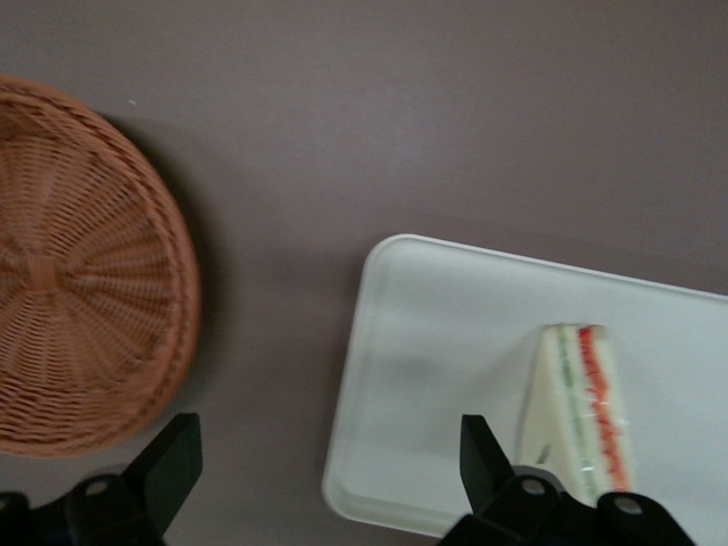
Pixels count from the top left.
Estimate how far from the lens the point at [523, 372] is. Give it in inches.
14.8 inches, roughly.
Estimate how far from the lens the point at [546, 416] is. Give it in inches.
13.6 inches, roughly.
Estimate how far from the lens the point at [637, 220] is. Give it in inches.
13.6 inches, roughly.
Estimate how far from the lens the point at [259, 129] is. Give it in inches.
13.8 inches, roughly.
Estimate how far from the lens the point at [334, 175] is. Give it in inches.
13.9 inches, roughly.
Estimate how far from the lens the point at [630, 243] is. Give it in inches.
13.8 inches, roughly.
